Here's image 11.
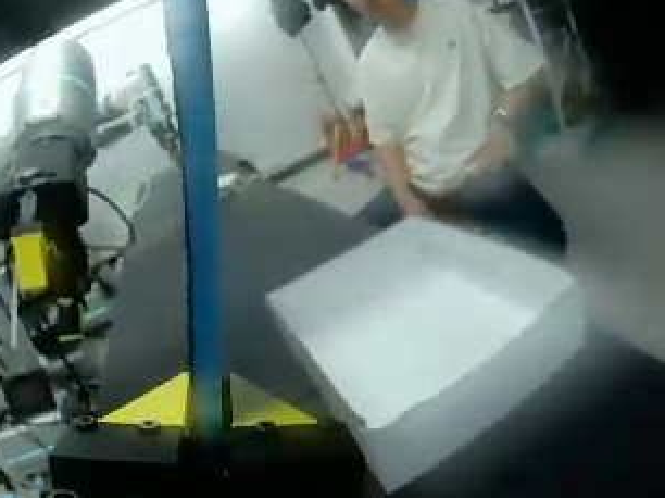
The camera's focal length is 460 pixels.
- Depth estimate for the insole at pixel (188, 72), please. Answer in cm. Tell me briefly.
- It's about 7.6 cm away.
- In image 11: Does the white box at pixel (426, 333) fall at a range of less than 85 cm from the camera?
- yes
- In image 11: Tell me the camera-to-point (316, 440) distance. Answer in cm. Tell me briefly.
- 8.7 cm or so.
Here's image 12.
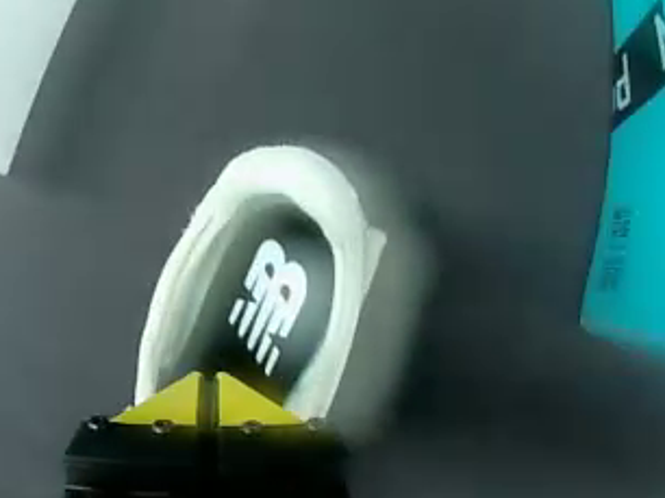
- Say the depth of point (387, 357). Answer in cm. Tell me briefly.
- It's roughly 25.3 cm from the lens.
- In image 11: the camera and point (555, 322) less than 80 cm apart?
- yes
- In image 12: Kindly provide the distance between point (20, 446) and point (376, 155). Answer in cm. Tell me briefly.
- My estimate is 30.6 cm.
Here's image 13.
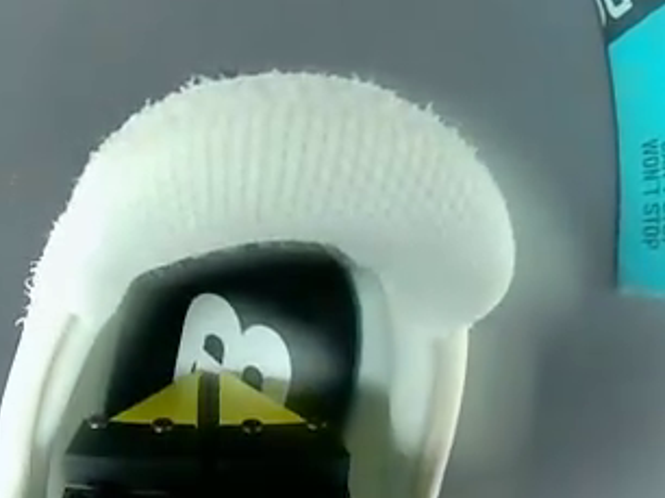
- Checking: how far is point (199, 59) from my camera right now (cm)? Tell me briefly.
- I'd estimate 13.5 cm.
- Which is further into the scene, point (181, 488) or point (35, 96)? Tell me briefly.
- The farther one is point (35, 96).
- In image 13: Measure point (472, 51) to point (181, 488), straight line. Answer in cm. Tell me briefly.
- About 17.5 cm.
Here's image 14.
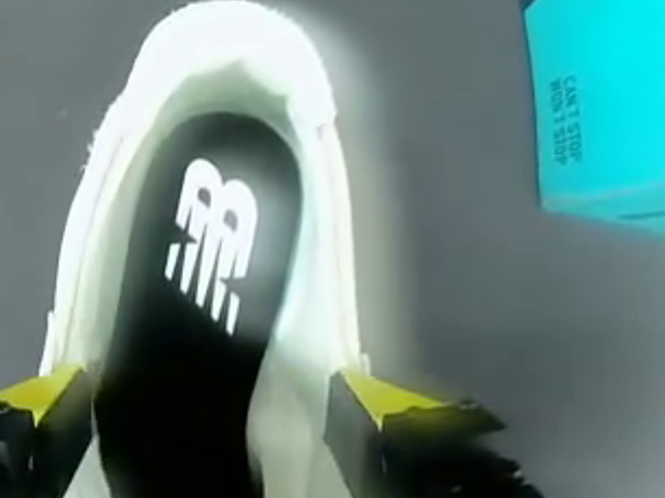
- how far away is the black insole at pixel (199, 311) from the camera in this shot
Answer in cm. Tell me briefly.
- 15.5 cm, roughly.
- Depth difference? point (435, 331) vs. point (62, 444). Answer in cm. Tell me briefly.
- About 14.9 cm.
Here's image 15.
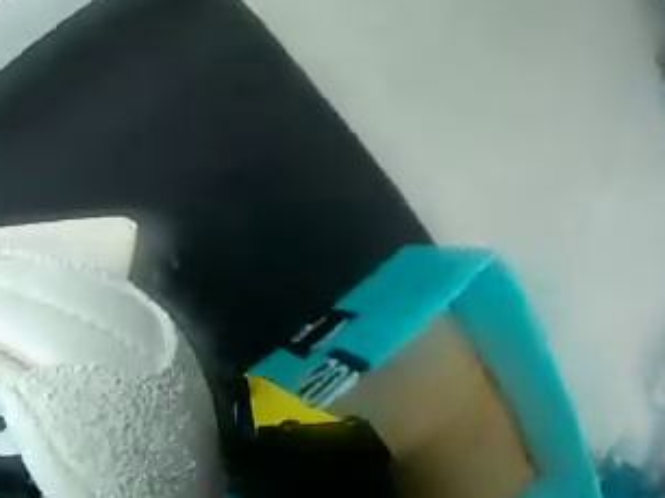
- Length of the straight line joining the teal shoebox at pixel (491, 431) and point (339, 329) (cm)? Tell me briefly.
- Estimated: 27.8 cm.
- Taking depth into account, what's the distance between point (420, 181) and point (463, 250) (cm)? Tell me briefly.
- Just about 100.4 cm.
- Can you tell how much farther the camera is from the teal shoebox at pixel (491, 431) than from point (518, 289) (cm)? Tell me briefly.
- 18.3 cm behind.
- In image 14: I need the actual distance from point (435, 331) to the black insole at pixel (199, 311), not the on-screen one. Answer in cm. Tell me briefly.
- It's about 12.6 cm.
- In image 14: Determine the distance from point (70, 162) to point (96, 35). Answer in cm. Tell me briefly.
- The distance is about 6.4 cm.
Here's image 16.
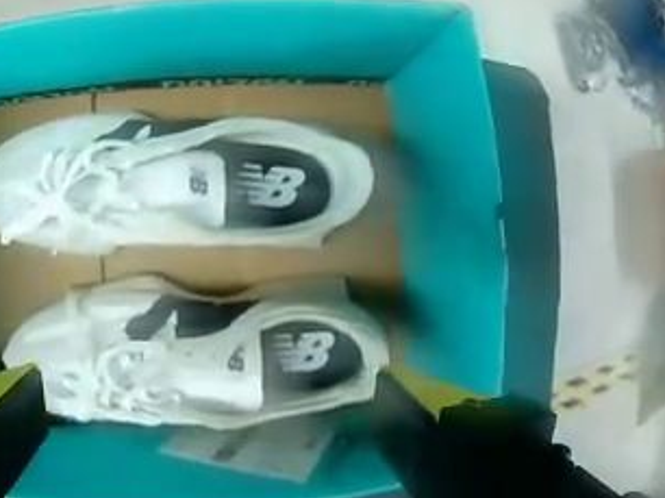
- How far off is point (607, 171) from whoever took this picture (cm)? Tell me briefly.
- I'd say 145.0 cm.
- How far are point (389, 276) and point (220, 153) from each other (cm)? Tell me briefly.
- I'd say 19.2 cm.
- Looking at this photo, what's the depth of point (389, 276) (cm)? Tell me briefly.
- It's 40.2 cm away.
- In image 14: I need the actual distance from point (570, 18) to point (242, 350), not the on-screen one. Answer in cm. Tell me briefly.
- approx 22.8 cm
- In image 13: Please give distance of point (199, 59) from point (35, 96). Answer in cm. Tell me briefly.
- ~5.6 cm
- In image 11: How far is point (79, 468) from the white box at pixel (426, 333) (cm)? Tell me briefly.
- They're about 61.5 cm apart.
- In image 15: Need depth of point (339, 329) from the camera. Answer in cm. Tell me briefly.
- 36.7 cm, roughly.
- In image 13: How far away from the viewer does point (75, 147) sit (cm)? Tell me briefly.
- It's roughly 12.4 cm from the lens.
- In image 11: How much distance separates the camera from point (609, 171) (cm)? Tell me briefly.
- Estimated at 239.9 cm.
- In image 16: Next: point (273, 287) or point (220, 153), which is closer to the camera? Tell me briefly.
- Point (220, 153) is closest.
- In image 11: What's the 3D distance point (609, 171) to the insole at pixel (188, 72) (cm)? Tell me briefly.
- That's roughly 293.1 cm.
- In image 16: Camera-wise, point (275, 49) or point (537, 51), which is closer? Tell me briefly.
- Point (275, 49) is nearer.
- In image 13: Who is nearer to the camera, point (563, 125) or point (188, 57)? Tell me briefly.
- Going with point (188, 57).
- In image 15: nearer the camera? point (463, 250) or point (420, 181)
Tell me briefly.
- It looks like point (463, 250) is nearer.
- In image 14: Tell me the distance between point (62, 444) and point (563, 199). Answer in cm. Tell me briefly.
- Estimated: 24.1 cm.
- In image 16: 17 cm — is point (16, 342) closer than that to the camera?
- no
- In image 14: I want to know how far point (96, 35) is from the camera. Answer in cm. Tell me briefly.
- About 17.9 cm from the camera.
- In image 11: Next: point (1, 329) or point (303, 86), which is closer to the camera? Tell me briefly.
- It's point (1, 329).
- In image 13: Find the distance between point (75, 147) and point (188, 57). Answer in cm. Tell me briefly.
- About 4.7 cm apart.
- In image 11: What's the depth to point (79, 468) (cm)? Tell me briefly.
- Estimated at 6.5 cm.
